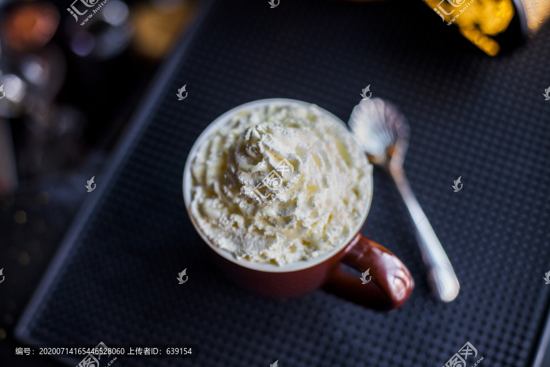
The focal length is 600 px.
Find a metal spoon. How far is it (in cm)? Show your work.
Pixel: (391, 156)
Endpoints: (367, 100), (451, 300)
Span in pixels = √((451 − 367)² + (300 − 100)²) = 217 px
Physical span ≈ 12.5 cm
Distance = focal length × physical span ÷ span in pixels = 600 × 12.5 ÷ 217 = 34.6 cm
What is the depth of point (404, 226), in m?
0.330
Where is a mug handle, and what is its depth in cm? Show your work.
Pixel: (380, 274)
Endpoints: (337, 263), (412, 291)
Span in pixels = √((412 − 337)² + (291 − 263)²) = 80 px
Physical span ≈ 3.7 cm
Distance = focal length × physical span ÷ span in pixels = 600 × 3.7 ÷ 80 = 27.8 cm
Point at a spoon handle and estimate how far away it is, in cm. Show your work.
Pixel: (428, 243)
Endpoints: (396, 167), (451, 300)
Span in pixels = √((451 − 396)² + (300 − 167)²) = 144 px
Physical span ≈ 7.7 cm
Distance = focal length × physical span ÷ span in pixels = 600 × 7.7 ÷ 144 = 32.1 cm
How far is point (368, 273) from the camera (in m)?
0.272
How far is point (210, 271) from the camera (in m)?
0.327
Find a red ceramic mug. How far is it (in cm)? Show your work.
Pixel: (319, 267)
Endpoints: (185, 164), (394, 307)
Span in pixels = √((394 − 185)² + (307 − 164)²) = 253 px
Physical span ≈ 11.6 cm
Distance = focal length × physical span ÷ span in pixels = 600 × 11.6 ÷ 253 = 27.5 cm
